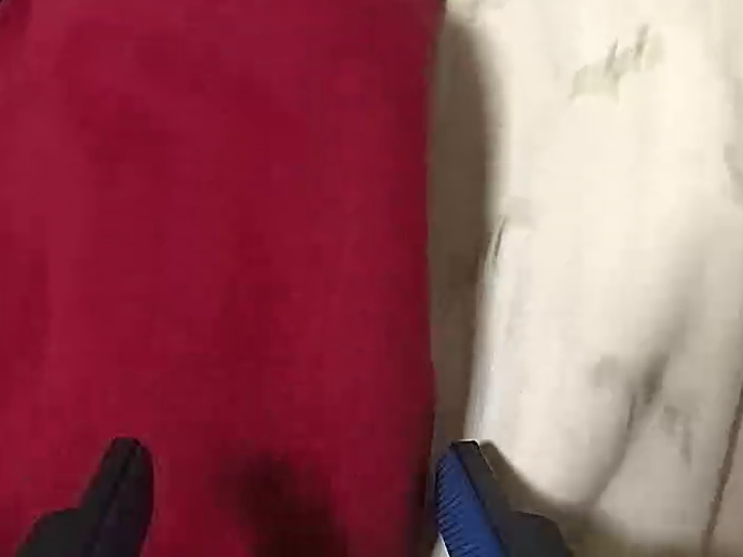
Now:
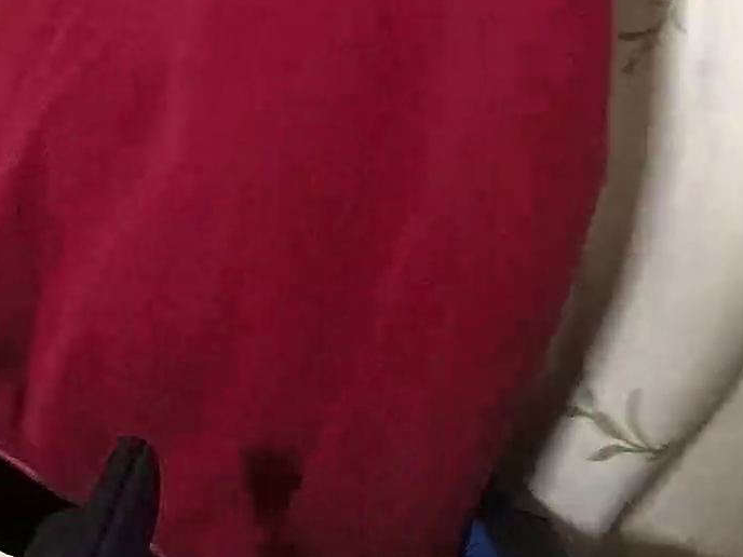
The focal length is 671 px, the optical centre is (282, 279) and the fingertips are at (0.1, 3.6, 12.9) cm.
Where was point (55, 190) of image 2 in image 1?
out of view
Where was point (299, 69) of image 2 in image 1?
[169, 266]
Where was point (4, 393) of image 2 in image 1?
out of view
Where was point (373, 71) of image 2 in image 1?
[230, 285]
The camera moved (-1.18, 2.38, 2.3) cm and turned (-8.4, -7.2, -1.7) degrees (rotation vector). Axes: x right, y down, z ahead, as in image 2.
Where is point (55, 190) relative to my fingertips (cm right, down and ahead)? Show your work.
In image 1: out of view, so can't triangulate
Depth by eye ≈ 18.0 cm
Right of the camera ≈ -6.4 cm
Down from the camera ≈ -2.5 cm
From the fingertips = (right, down, depth) − fingertips = (-6.4, -2.5, 18.0) − (0.1, 3.6, 12.9) = (-6.5, -6.1, 5.1) cm
If I closed now, would that point be between the fingertips? no
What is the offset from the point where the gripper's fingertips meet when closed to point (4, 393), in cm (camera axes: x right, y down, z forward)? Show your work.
In image 1: out of view, so can't triangulate
Depth by eye ≈ 18.2 cm
Right of the camera ≈ -8.1 cm
Down from the camera ≈ 3.3 cm
From the fingertips = (right, down, depth) − fingertips = (-8.1, 3.3, 18.2) − (0.1, 3.6, 12.9) = (-8.2, -0.3, 5.3) cm
If I closed now, would that point be between the fingertips? no
